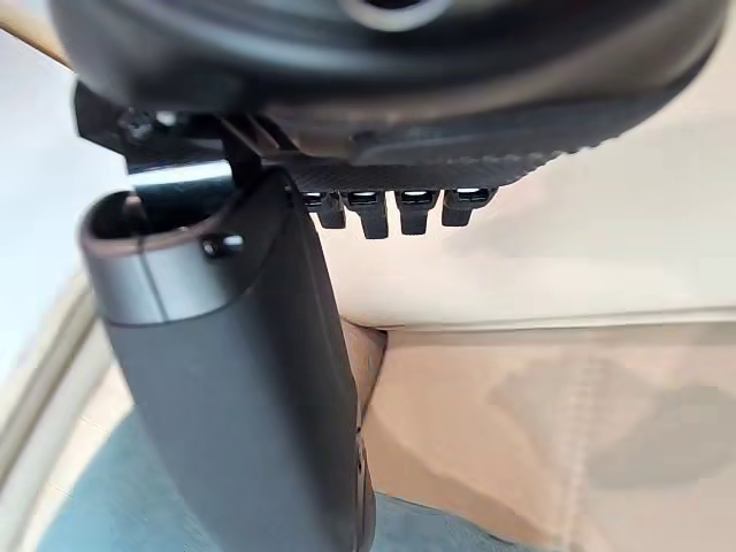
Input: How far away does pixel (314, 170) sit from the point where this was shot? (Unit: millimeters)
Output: That's 73 mm.
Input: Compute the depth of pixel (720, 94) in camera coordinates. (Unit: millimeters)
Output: Depth: 126 mm.
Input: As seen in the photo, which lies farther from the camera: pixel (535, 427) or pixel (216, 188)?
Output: Looks like pixel (535, 427).
